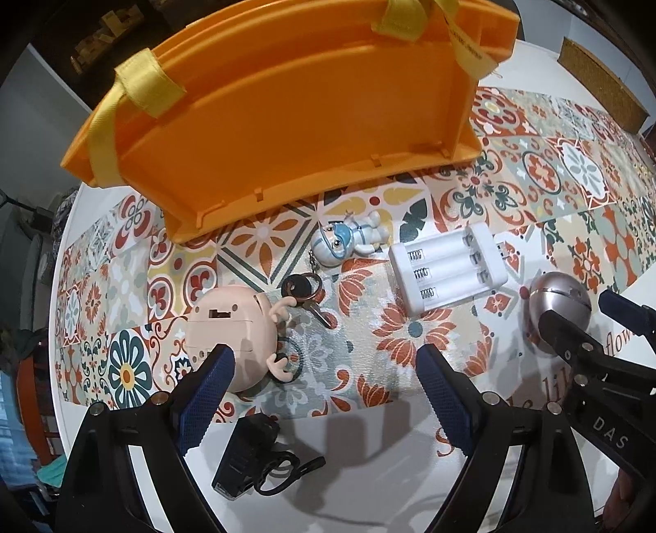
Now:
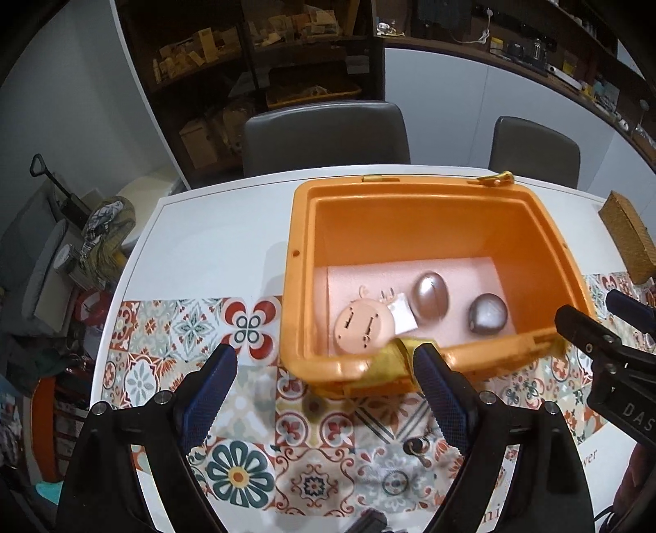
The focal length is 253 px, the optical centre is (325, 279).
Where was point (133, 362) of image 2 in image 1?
[68, 297]
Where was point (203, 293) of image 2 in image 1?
[109, 206]
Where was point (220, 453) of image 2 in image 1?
[114, 352]
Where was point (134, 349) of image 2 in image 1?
[68, 286]
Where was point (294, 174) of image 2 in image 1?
hidden
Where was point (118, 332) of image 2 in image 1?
[61, 280]
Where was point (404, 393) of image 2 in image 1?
[275, 214]
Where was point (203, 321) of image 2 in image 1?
[108, 227]
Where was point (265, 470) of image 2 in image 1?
[142, 359]
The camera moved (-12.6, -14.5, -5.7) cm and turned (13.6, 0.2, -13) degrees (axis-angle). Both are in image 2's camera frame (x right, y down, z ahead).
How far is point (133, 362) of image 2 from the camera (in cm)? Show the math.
Match in image 1: (68, 297)
Lens distortion: too large to triangulate
Depth ≈ 30.9 cm
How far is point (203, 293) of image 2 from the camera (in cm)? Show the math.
Match in image 1: (109, 206)
Lens distortion: too large to triangulate
Depth ≈ 36.5 cm
